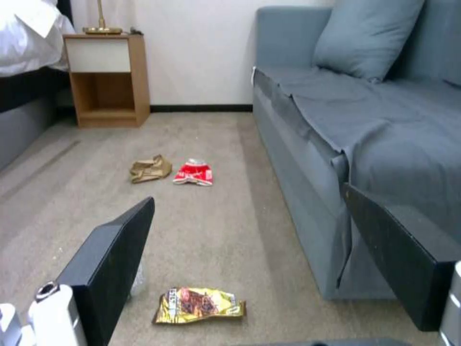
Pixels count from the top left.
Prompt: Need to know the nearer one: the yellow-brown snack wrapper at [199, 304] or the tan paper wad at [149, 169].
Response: the yellow-brown snack wrapper

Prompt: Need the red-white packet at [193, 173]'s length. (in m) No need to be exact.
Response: 0.15 metres

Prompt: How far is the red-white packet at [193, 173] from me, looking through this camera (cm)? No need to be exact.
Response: 104 centimetres

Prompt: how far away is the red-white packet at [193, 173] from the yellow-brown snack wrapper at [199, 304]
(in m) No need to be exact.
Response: 0.55 metres

